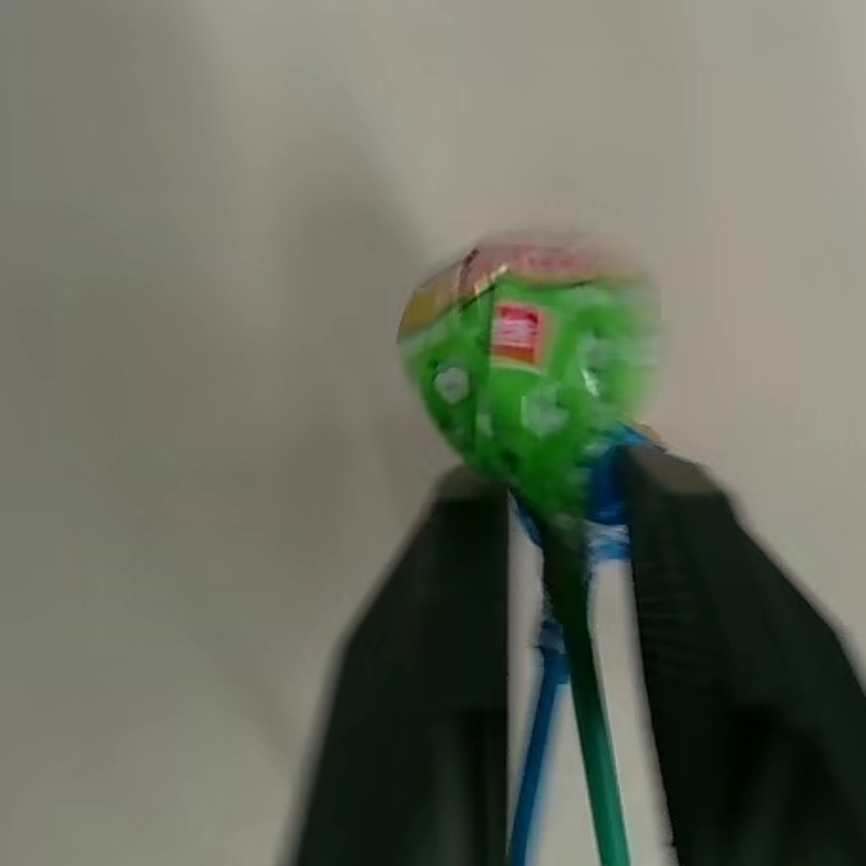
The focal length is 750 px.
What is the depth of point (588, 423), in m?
0.086
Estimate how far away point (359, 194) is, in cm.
12.1
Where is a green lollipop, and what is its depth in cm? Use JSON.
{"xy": [525, 343], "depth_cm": 8.5}
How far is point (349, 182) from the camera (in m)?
0.122
